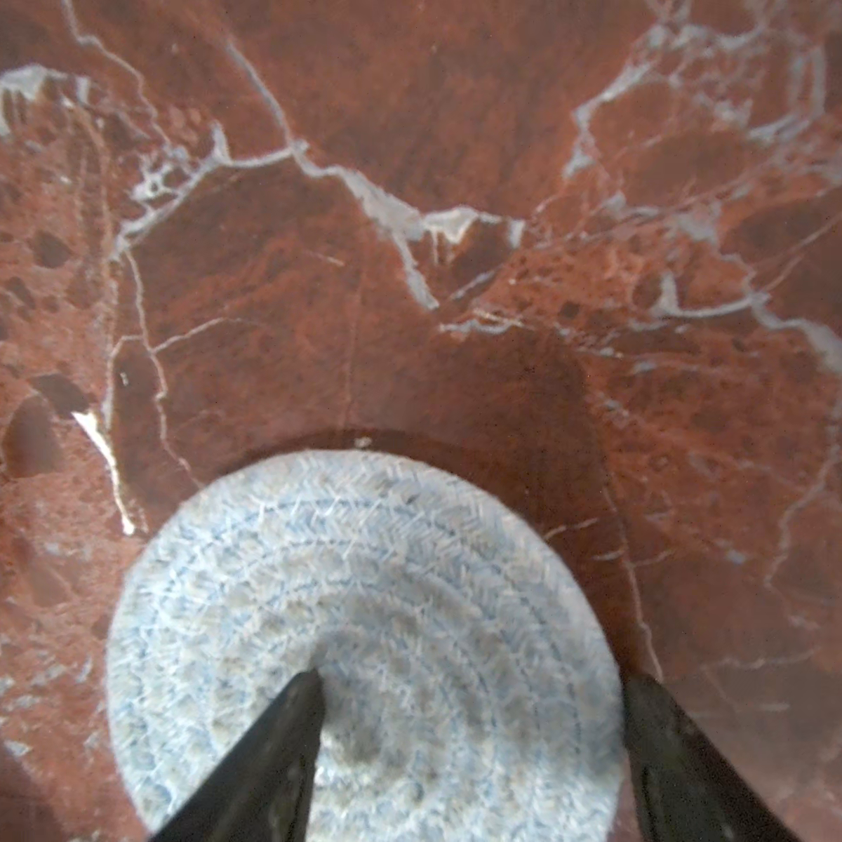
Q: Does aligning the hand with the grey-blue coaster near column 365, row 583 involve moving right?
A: no
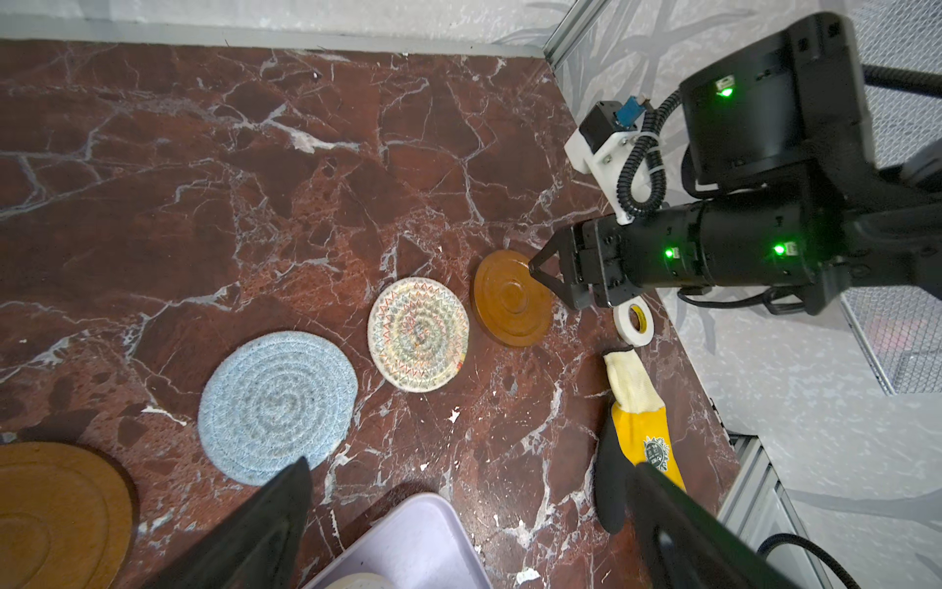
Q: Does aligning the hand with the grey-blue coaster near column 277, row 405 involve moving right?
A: no
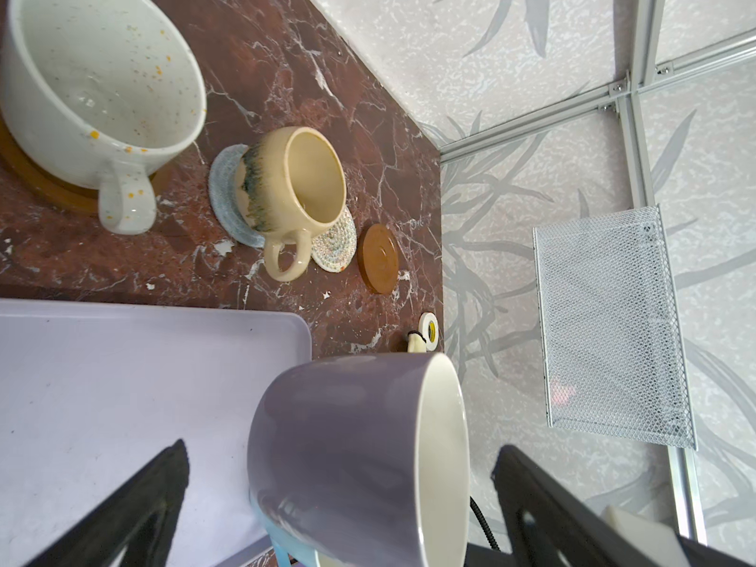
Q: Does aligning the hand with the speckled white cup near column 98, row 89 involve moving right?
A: no
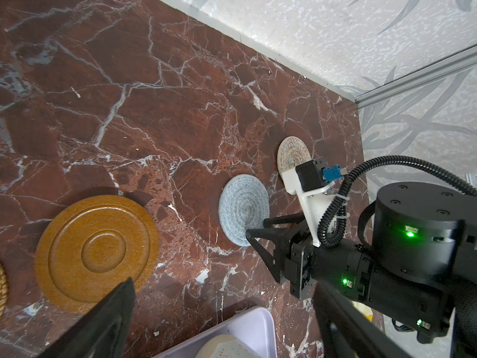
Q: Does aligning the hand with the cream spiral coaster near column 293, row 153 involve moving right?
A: yes
